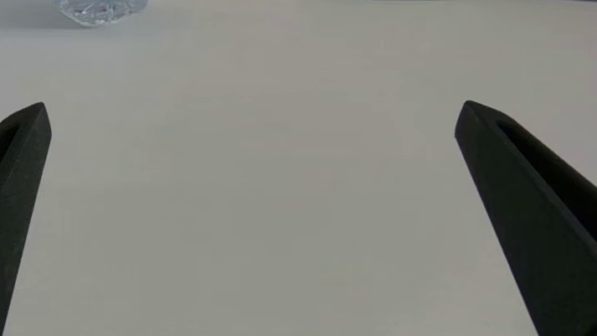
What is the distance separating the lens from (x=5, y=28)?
32.3cm

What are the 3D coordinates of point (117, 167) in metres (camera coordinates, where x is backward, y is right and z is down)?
(-0.249, -0.087, 0.000)

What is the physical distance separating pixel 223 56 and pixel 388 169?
127 millimetres

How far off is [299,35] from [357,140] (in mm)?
108

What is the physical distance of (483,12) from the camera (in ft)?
1.365

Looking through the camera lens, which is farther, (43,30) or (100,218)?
(43,30)

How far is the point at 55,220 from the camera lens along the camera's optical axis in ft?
0.722

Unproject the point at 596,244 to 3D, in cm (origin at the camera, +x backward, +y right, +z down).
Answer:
(-8.8, 4.4, 1.1)

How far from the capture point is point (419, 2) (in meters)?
0.417

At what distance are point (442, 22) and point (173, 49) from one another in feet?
0.636

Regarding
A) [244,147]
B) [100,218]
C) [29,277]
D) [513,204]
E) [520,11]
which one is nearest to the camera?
[513,204]

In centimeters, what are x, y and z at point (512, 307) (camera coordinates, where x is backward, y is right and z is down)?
(-22.4, 8.1, 5.4)

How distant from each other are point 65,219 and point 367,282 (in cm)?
12.8

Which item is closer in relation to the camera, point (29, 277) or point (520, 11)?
point (29, 277)

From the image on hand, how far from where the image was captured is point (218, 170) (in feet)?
0.842

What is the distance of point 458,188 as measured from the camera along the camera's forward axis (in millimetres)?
271

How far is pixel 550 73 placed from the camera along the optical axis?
1.188 feet

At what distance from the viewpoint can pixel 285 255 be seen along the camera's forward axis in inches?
8.88

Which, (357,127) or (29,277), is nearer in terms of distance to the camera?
(29,277)

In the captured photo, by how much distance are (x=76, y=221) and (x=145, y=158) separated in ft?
0.158

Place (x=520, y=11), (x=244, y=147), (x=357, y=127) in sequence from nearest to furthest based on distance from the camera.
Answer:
(x=244, y=147)
(x=357, y=127)
(x=520, y=11)

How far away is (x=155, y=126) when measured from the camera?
0.900ft

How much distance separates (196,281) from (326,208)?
0.230 ft
